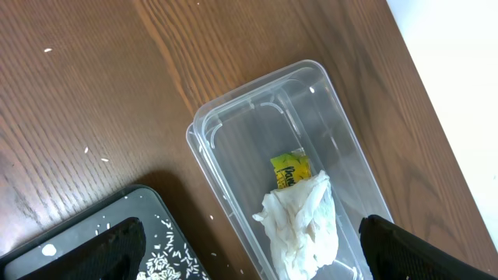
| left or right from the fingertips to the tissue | Right. |
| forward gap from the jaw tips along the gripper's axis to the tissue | 15.7 cm. |
